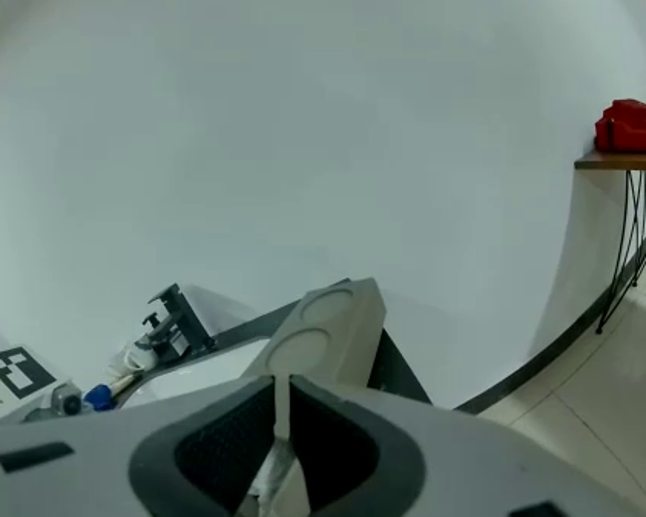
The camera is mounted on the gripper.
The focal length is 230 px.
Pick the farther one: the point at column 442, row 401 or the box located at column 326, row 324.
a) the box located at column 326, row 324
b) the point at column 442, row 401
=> b
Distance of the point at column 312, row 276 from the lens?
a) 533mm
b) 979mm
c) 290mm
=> a
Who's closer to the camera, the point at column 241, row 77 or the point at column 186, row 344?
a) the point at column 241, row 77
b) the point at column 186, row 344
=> a
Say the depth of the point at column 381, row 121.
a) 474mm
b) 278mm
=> a
